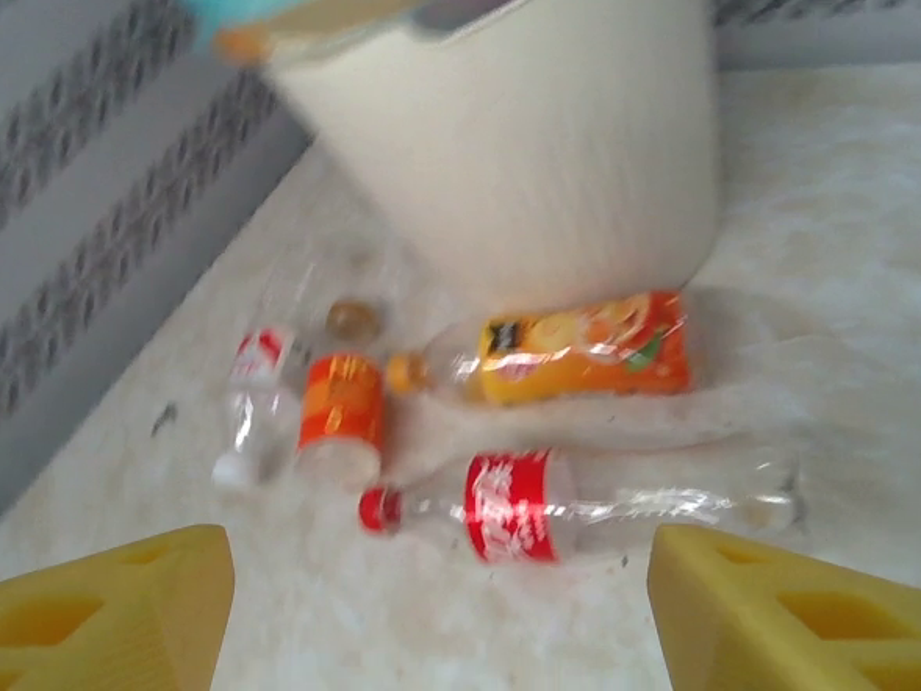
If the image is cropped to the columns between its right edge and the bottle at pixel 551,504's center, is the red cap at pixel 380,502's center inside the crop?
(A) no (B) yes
(A)
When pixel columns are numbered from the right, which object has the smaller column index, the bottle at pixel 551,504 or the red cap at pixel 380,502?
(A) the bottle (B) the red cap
(A)
